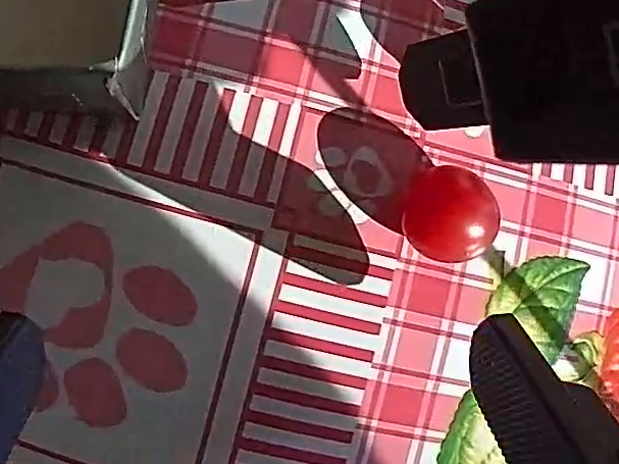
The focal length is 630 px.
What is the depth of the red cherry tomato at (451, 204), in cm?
13.9
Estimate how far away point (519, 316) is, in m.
0.140
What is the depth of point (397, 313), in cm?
13.9
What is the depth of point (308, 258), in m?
0.142
